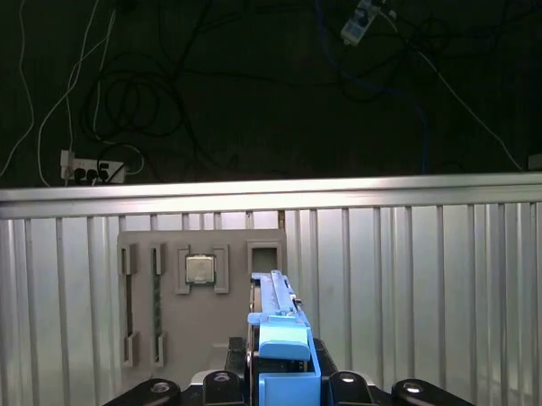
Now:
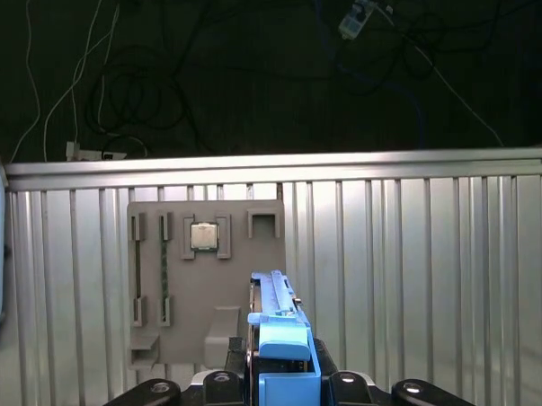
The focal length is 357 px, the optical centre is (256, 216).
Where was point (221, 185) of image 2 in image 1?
[218, 213]
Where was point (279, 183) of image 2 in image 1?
[281, 211]
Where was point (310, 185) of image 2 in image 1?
[314, 213]
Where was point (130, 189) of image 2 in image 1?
[121, 217]
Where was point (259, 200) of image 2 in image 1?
[259, 230]
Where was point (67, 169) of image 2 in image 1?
[54, 195]
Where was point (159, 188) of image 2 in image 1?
[152, 216]
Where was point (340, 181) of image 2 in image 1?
[346, 209]
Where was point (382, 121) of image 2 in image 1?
[385, 129]
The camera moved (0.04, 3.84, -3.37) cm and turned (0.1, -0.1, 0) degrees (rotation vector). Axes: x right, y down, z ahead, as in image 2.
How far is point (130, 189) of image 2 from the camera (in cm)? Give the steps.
In image 1: (121, 217)
Lens distortion: small
Corrected for the turn = (121, 217) rotated by (-0.1, 0.1, 0) degrees = (122, 218)
Shift in y = 218 - 189 = 29 px
Pixels from centre = 218 - 216 = 2 px
Depth = (focal length * move down - pixels from centre * move ahead) / shift = (357 * 3.84 - 2 * (-3.37)) / 29 = (1370.88 - (-6.74)) / 29 = 1377.62 / 29 = 47.5 cm
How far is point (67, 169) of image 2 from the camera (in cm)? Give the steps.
In image 1: (54, 195)
Lens distortion: small
Corrected for the turn = (54, 195) rotated by (-0.1, 0.1, 0) degrees = (55, 196)
Shift in y = 196 - 169 = 27 px
Pixels from centre = 196 - 216 = -20 px
Depth = (focal length * move down - pixels from centre * move ahead) / shift = (357 * 3.84 - (-20) * (-3.37)) / 27 = (1370.88 - 67.4) / 27 = 1303.48 / 27 = 48.3 cm
